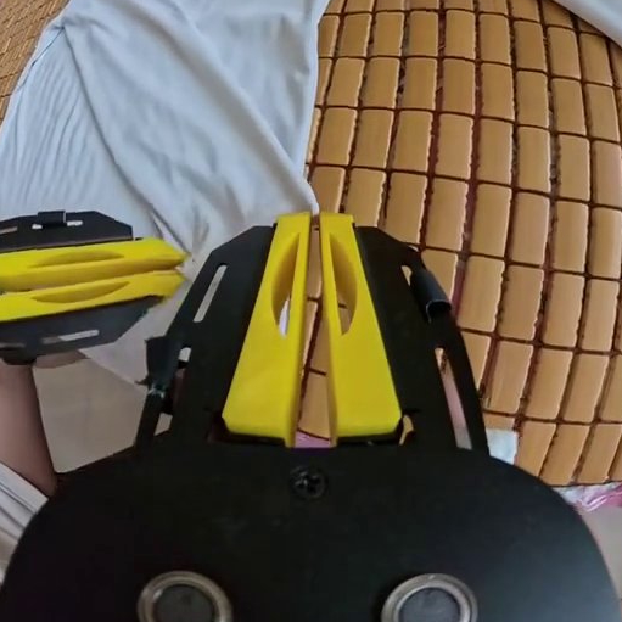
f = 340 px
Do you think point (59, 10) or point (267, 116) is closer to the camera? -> point (267, 116)
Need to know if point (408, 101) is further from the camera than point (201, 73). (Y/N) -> N
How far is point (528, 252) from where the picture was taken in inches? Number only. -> 6
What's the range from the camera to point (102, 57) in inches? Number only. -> 9
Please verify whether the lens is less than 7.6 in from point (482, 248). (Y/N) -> Y
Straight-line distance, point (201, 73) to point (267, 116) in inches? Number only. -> 3
